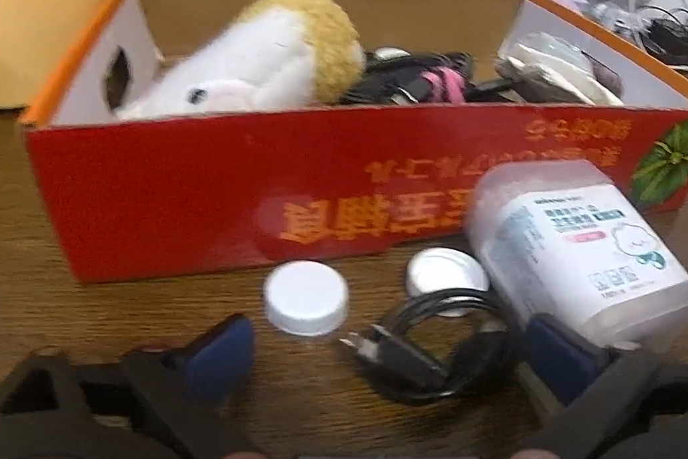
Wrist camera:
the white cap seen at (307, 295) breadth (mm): 30
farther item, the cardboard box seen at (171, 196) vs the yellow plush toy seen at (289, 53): yellow plush toy
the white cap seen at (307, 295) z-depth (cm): 17.1
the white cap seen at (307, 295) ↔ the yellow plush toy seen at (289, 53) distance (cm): 9.4
